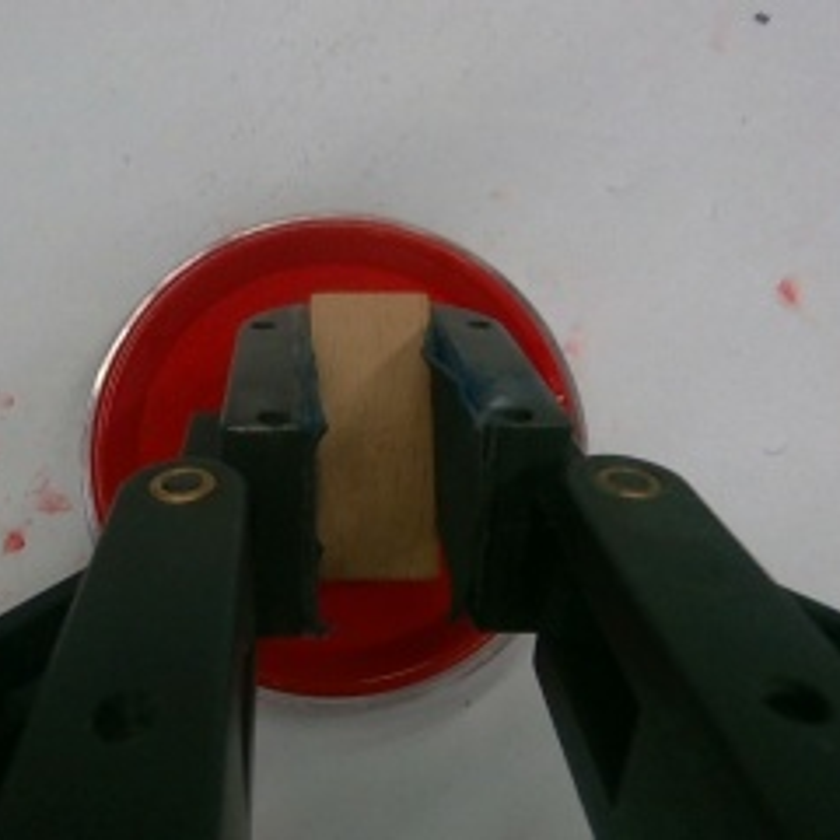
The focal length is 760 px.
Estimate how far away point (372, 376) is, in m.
0.099
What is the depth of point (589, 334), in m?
0.135
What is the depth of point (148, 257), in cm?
14.1
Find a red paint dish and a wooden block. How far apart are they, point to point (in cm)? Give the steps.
Red paint dish: at (393, 642), depth: about 11.3 cm
Wooden block: at (372, 463), depth: about 9.9 cm
Gap in the image plane: about 2.8 cm
Depth gap = 11.3 - 9.9 = 1.4 cm
Total distance = sqrt(gap in the image plane^2 + depth gap^2) = sqrt(2.8^2 + 1.4^2) = 3.1 cm
